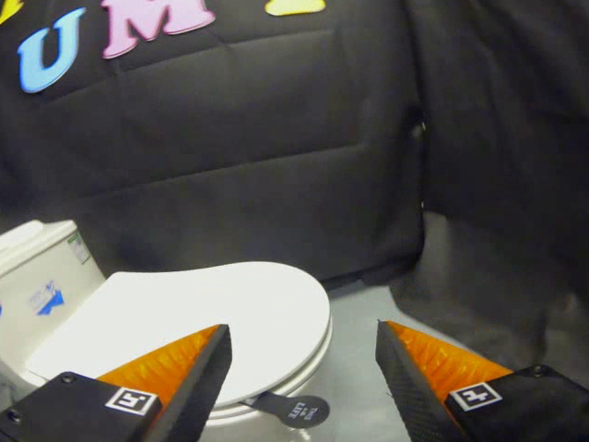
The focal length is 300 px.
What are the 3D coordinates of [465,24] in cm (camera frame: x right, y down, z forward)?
(41.1, -52.9, 46.1)

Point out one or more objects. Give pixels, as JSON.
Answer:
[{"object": "cistern", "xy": [13, 284]}, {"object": "pale floor", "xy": [352, 431]}, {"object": "toilet lid", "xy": [196, 316]}]

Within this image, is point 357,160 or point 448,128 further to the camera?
point 357,160

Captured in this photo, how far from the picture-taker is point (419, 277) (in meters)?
1.040

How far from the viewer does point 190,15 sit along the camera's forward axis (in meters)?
0.647

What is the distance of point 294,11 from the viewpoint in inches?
26.07

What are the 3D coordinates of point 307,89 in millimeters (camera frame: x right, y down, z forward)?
(34, -427, 766)

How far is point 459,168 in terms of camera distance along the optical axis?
2.330 feet

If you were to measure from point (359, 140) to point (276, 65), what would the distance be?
0.356 metres

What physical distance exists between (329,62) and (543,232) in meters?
0.768

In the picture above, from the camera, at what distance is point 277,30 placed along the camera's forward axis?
2.257 ft

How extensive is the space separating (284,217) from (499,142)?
0.660 m

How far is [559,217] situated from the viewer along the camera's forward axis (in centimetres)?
43.5

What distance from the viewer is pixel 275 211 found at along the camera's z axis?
0.916 meters

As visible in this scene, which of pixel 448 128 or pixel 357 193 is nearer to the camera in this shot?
pixel 448 128

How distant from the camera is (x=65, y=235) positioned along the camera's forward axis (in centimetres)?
51.0

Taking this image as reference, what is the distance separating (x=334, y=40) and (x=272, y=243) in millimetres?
751

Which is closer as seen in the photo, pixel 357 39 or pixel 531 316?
pixel 531 316
